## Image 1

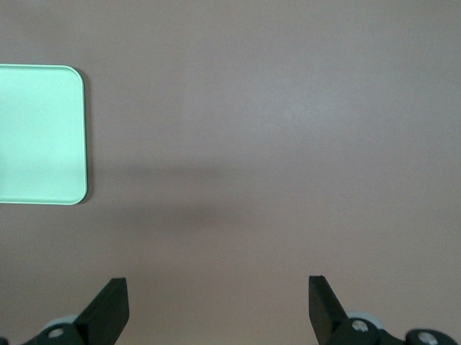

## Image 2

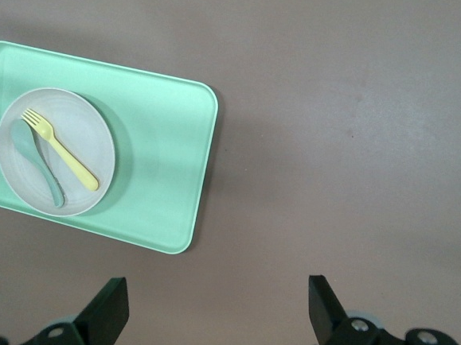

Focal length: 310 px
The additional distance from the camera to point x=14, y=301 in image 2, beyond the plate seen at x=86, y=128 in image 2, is 87mm.
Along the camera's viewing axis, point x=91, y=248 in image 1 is 633mm out.
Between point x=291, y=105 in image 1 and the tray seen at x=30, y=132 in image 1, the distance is 507mm.
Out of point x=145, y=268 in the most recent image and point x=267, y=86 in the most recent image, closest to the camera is point x=267, y=86 in the most recent image.
